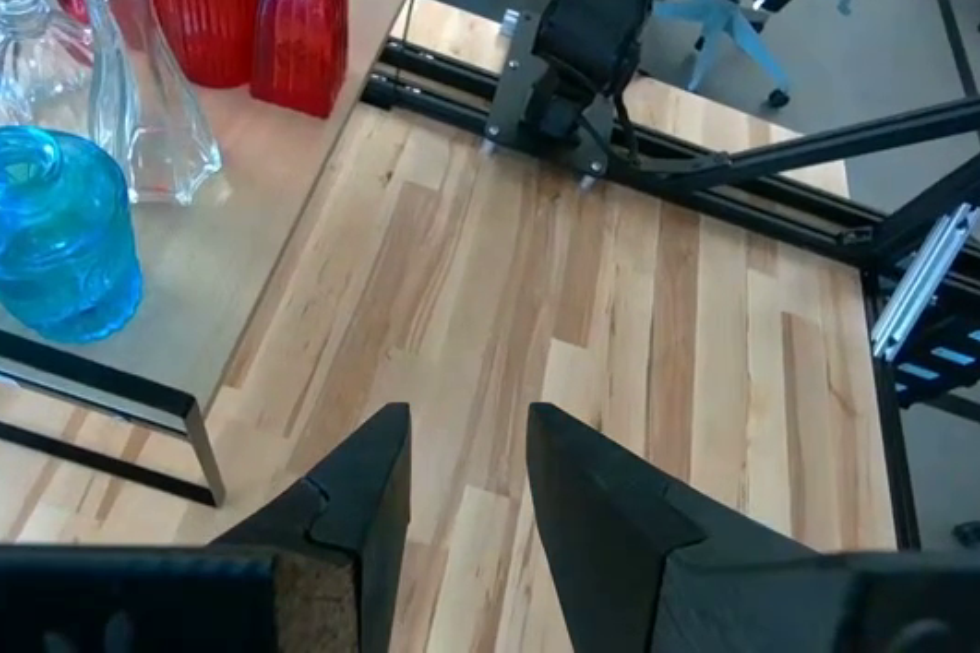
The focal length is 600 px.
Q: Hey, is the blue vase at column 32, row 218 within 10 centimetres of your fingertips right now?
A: no
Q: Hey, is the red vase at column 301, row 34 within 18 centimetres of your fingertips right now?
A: no
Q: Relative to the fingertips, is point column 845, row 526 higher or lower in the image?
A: lower
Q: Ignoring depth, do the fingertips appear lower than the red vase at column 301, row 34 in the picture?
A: yes
